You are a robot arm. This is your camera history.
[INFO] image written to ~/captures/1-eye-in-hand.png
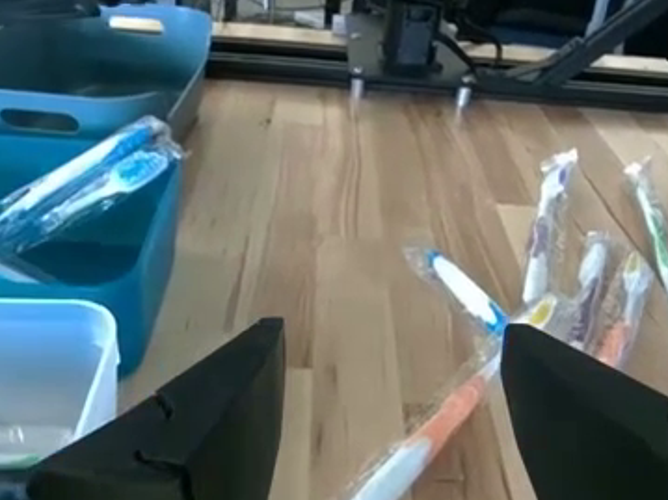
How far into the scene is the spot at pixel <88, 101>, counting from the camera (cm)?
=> 36 cm
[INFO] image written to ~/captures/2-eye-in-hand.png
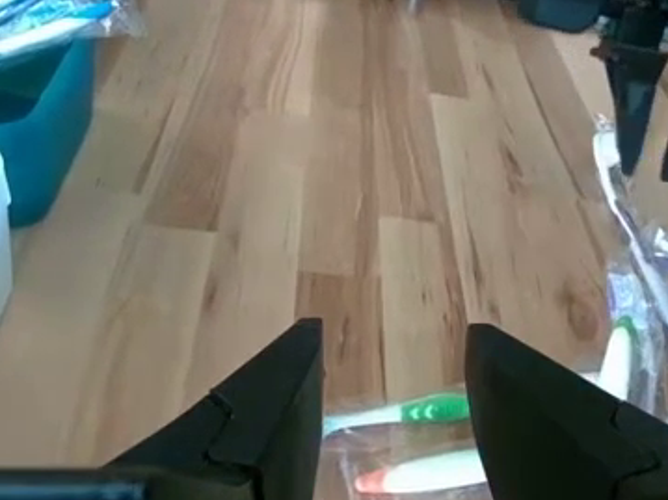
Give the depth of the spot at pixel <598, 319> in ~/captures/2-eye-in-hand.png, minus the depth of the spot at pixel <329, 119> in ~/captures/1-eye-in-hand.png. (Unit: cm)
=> -23 cm
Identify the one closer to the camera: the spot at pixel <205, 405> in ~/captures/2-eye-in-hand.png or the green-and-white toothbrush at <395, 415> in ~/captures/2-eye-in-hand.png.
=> the spot at pixel <205, 405> in ~/captures/2-eye-in-hand.png
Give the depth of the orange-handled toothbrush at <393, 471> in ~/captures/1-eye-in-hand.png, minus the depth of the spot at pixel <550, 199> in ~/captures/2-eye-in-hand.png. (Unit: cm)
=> -13 cm
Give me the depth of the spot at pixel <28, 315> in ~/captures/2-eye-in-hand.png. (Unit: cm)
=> 27 cm
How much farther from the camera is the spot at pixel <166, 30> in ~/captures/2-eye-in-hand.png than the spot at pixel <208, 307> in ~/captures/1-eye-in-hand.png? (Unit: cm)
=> 11 cm
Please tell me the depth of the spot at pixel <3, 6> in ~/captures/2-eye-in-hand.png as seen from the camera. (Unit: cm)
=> 31 cm
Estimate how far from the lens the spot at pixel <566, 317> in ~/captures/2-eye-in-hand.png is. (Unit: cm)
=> 32 cm
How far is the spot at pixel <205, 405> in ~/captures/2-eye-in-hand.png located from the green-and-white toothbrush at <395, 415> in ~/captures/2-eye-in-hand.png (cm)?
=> 20 cm
